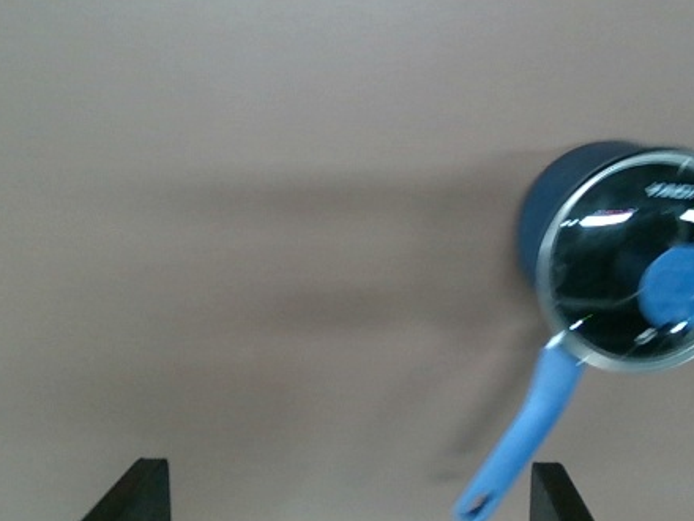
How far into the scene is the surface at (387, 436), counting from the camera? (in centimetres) 58.3 centimetres
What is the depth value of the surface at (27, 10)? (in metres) 0.457 metres
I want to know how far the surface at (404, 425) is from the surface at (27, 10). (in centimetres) 46.2 centimetres
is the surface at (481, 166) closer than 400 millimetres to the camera Nope
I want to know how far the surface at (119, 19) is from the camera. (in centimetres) 46.0 centimetres
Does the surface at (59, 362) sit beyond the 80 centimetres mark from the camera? Nope
